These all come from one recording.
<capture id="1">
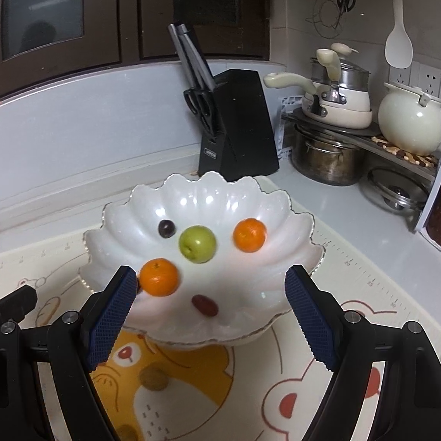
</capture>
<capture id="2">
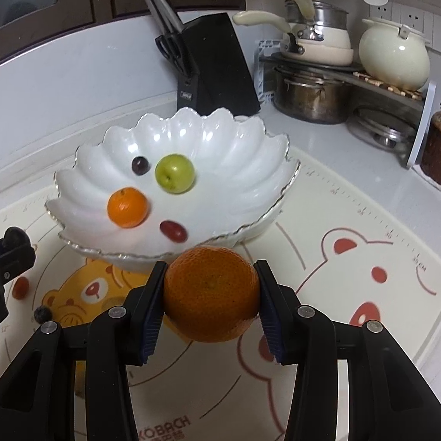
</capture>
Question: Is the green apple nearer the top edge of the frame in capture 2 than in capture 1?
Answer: Yes.

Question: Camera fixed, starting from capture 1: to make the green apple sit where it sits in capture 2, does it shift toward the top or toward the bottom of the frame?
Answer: Toward the top.

